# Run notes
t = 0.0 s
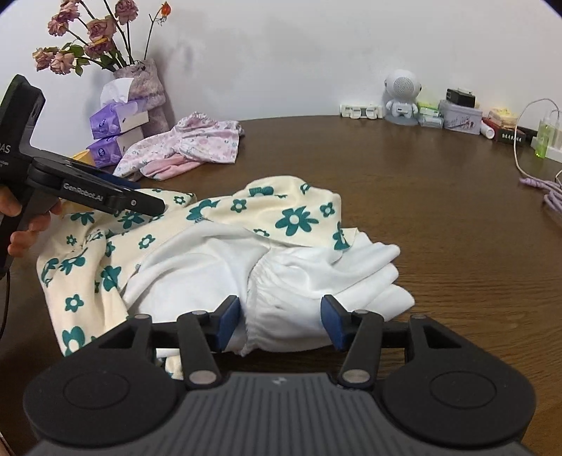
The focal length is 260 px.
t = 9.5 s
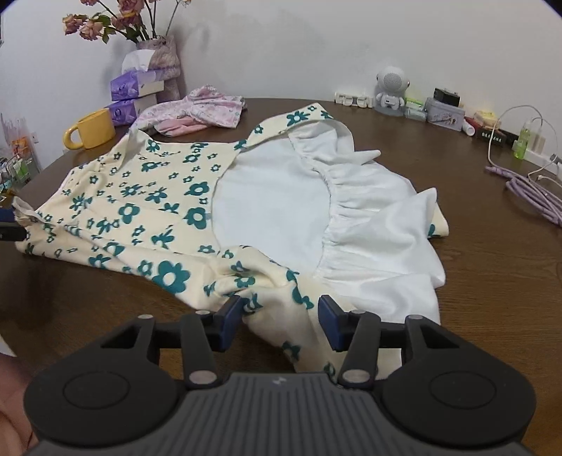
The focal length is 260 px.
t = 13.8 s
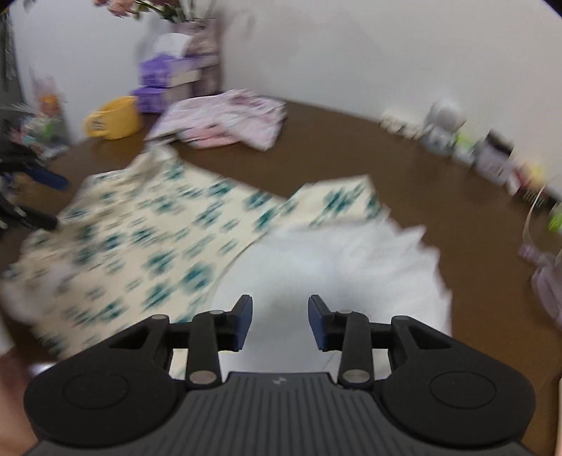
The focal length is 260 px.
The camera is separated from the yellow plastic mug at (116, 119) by 42 cm.
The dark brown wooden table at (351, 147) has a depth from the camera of 40 cm.
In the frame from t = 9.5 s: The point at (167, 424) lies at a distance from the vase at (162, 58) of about 83 cm.
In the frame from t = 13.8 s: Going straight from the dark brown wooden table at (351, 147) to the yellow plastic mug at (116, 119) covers 46 cm.
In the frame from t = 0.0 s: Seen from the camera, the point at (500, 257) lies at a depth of 20 cm.
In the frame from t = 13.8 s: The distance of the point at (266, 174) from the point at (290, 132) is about 13 cm.
